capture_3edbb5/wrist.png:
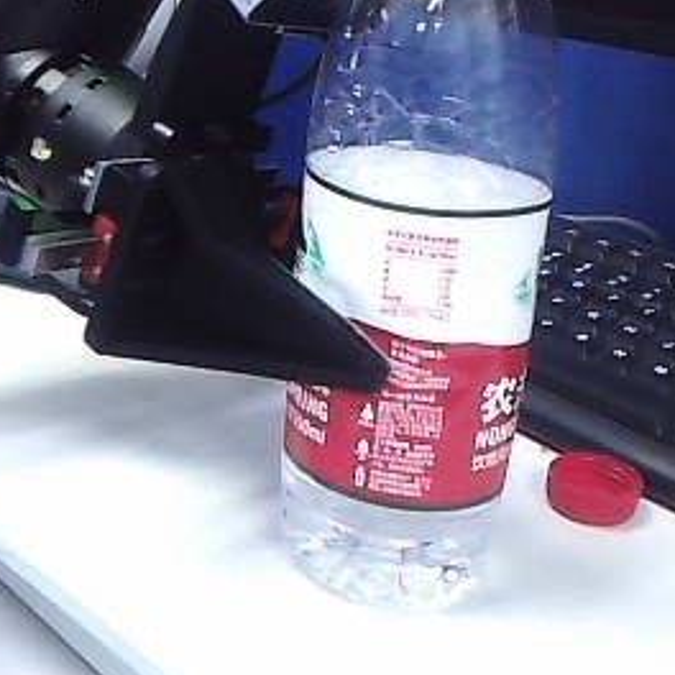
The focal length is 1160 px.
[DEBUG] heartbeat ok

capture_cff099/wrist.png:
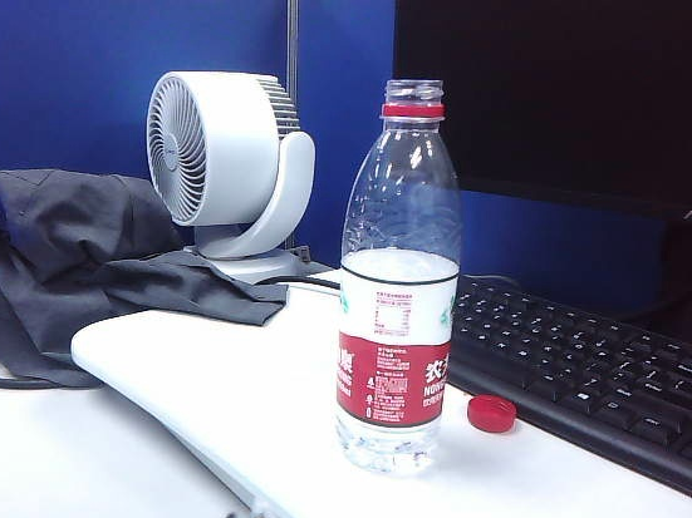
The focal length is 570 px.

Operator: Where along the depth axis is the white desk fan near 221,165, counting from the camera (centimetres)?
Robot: 68.3
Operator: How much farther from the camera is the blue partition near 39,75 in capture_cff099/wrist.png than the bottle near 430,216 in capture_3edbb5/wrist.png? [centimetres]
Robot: 43.4
